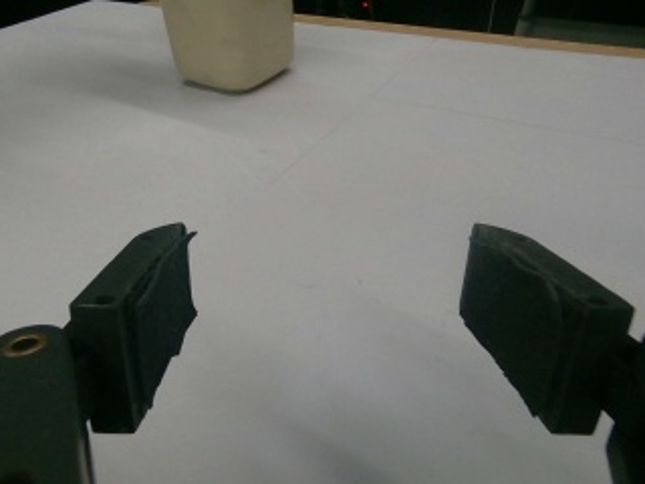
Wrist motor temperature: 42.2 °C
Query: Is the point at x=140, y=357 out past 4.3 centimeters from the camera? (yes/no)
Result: yes
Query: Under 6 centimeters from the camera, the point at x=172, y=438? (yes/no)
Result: no
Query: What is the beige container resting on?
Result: A white tabletop
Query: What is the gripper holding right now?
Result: Nothing, it is open and empty
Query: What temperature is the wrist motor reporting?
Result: The wrist motor is reporting 42.2 °C.
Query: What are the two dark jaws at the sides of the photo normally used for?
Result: Gripping and picking up objects
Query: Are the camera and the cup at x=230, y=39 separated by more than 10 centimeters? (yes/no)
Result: yes
